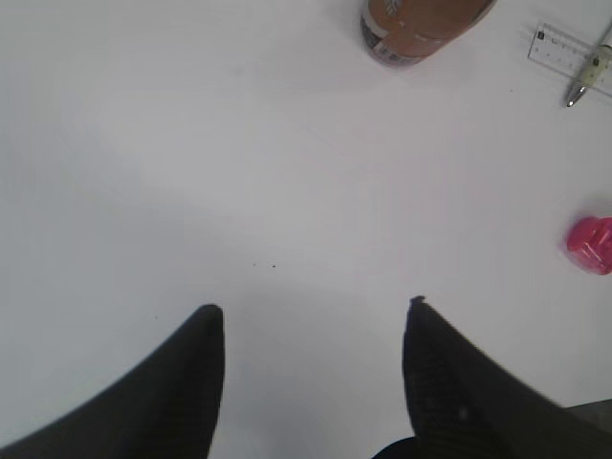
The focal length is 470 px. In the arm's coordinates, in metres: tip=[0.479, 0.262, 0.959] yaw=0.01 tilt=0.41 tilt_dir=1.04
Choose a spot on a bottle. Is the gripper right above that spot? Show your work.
Bottle: at (589, 239)
Spot straight below the gripper: (246, 254)
Error right in the image ≈ 0.245 m
Error up in the image ≈ 0.010 m
Image right, in the arm's axes = (cos(yaw), sin(yaw)) = (cos(0.01), sin(0.01)) = (1.000, 0.010)
Image up, in the arm's axes = (-sin(yaw), cos(yaw)) = (-0.010, 1.000)
Move = error right × image right + error up × image up = 0.245 × (1.000, 0.010) + 0.010 × (-0.010, 1.000) = (0.245, 0.012) m
Target = tip + move = (0.479, 0.262) + (0.245, 0.012) = (0.724, 0.274) m
Distance to move = √(0.245² + 0.012²) = 0.245 m
Lined up (within 0.02 m)? 0.245 ≥ 0.02, so no
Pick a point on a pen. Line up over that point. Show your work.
Pen: at (598, 61)
Spot straight below the gripper: (246, 254)
Error right in the image ≈ 0.256 m
Error up in the image ≈ 0.140 m
Image right, in the arm's axes = (cos(yaw), sin(yaw)) = (cos(0.01), sin(0.01)) = (1.000, 0.010)
Image up, in the arm's axes = (-sin(yaw), cos(yaw)) = (-0.010, 1.000)
Move = error right × image right + error up × image up = 0.256 × (1.000, 0.010) + 0.140 × (-0.010, 1.000) = (0.255, 0.143) m
Target = tip + move = (0.479, 0.262) + (0.255, 0.143) = (0.734, 0.405) m
Distance to move = √(0.255² + 0.143²) = 0.292 m
Already lined up (within 0.02 m)? 0.292 ≥ 0.02, so no
